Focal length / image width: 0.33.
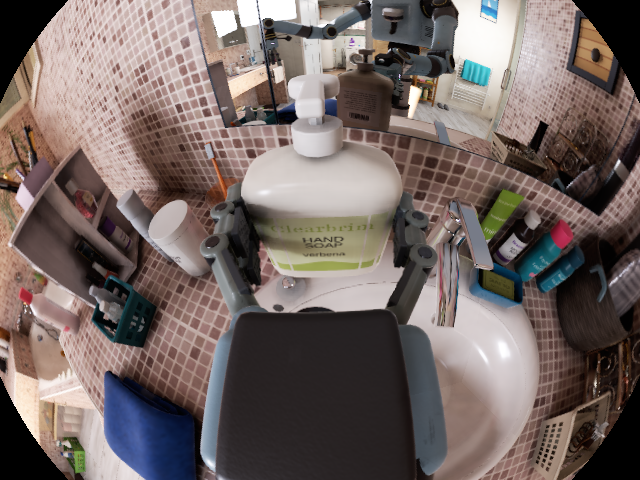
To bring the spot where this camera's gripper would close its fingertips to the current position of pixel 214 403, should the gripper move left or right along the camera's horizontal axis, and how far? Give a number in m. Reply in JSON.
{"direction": "left", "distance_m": 0.029}

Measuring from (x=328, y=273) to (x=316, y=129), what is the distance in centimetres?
12.0

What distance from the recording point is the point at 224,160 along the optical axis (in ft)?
1.165

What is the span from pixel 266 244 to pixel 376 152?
9.8 cm

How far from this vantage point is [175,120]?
28.8 centimetres

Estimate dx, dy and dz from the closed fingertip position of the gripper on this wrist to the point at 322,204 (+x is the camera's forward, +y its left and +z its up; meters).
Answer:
(-0.033, 0.000, -0.005)

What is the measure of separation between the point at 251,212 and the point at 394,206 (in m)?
0.086

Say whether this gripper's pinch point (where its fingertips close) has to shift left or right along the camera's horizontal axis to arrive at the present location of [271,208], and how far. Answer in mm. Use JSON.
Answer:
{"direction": "left", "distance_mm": 29}

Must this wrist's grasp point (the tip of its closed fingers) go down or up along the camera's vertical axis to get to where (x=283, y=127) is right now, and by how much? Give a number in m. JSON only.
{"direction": "up", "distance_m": 0.141}

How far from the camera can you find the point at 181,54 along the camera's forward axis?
0.581ft

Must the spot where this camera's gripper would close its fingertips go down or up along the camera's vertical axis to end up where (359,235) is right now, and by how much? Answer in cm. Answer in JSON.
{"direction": "down", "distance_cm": 2.1}

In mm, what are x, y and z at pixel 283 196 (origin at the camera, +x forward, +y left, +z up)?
(108, 19, 23)

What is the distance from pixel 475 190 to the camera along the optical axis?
0.259m

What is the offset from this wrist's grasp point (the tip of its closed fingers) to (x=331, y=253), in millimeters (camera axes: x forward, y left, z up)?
(7, -7, -34)

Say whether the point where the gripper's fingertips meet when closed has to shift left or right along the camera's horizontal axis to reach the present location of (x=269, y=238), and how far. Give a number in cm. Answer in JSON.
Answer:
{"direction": "left", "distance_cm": 3.6}

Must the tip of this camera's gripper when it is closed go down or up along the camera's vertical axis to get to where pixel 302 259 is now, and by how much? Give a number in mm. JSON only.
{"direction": "down", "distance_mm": 39}

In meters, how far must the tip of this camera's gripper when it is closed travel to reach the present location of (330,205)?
0.033

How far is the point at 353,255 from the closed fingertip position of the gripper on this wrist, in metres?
0.043

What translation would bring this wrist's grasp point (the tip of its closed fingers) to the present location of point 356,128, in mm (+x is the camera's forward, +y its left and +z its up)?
(87, -43, 113)

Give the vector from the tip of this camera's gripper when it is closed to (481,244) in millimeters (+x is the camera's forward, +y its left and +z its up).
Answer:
(10, -148, -28)
